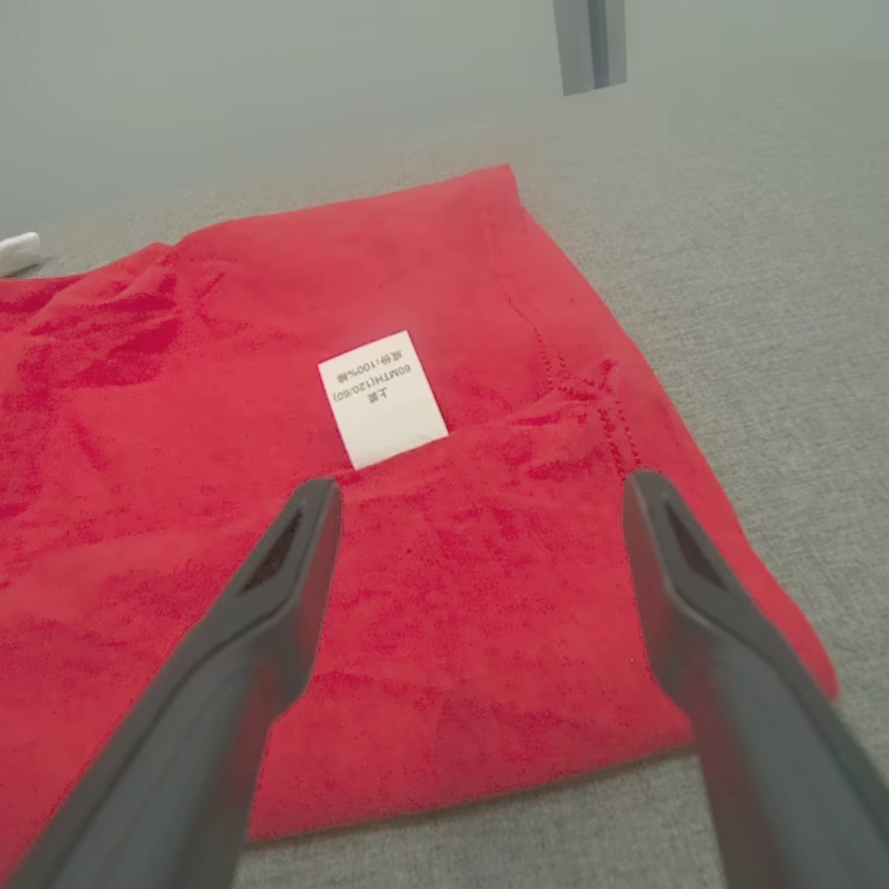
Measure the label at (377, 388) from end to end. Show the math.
Real span ~ 2.9 cm
Edge pixels: (361, 347), (401, 451)
Apparent span = sqrt((401 - 361)**2 + (451 - 347)**2) = 111 px
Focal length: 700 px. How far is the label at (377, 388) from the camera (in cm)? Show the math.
Depth = focal length * real span / apparent span = 700 * 2.9 / 111 = 18.3 cm
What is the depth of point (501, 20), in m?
0.622
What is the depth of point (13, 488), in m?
0.205
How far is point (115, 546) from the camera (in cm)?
17.0
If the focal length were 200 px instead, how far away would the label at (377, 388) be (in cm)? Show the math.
Depth = focal length * real span / apparent span = 200 * 2.9 / 111 = 5.2 cm
